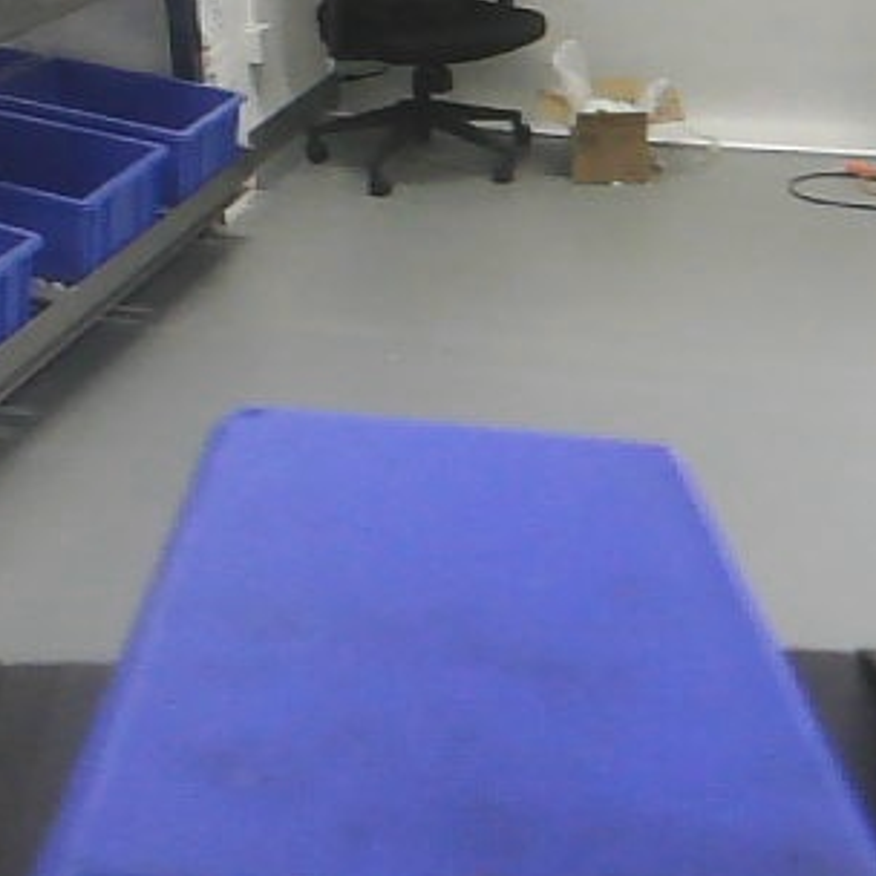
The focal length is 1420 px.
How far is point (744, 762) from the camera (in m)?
0.078
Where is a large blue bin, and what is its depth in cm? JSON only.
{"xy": [459, 802], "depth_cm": 7.5}
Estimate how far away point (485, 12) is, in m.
3.525
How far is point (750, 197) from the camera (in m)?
3.479
